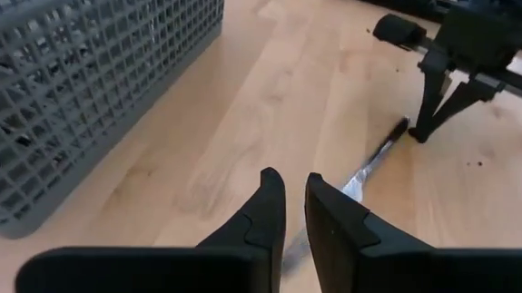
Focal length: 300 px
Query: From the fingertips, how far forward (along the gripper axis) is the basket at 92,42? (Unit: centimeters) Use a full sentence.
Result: In the pointing direction, the distance still to close between the jaws and the basket at 92,42 is 10.2 centimeters.
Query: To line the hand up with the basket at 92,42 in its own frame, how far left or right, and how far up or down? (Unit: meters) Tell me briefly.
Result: Shift 0.128 meters left and 0.048 meters up.
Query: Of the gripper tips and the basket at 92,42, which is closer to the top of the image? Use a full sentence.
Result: The basket at 92,42 is nearer the top of the image than the gripper tips.
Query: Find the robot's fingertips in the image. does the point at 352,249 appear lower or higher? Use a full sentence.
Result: In the image, the point at 352,249 appears lower than the robot's fingertips.
